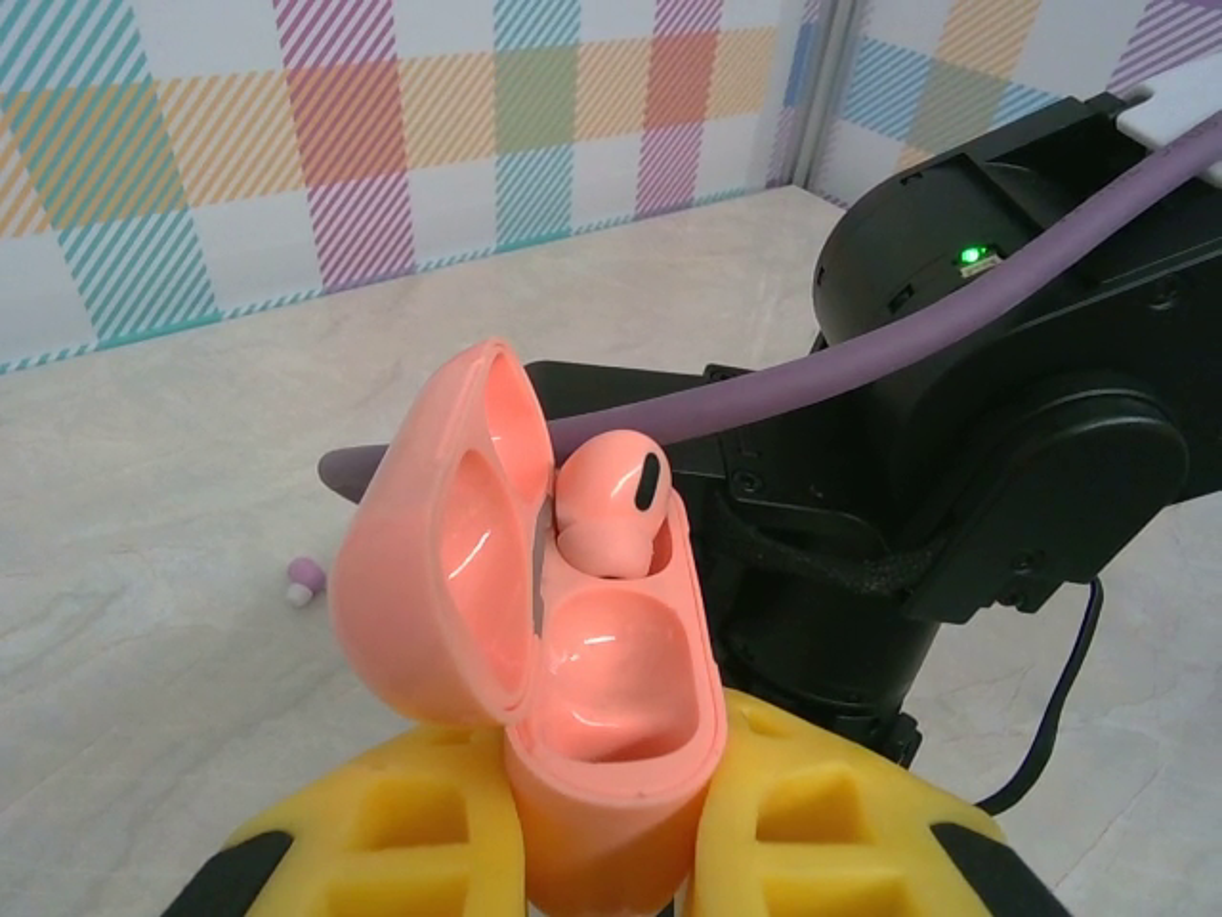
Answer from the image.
Input: If the seated earbud at column 611, row 501 and the purple earbud at column 300, row 583 traded places, would the purple earbud at column 300, row 583 then be on the right or left of the seated earbud at column 611, row 501 in the photo?
Output: right
Input: Is the claim 'the seated earbud at column 611, row 501 is nearer the camera than the purple earbud at column 300, row 583' true?
Output: yes
Input: Consider two statements: the seated earbud at column 611, row 501 is to the right of the purple earbud at column 300, row 583, and the seated earbud at column 611, row 501 is to the left of the purple earbud at column 300, row 583. Which statement fails, the first claim or the second claim?
Output: the second claim
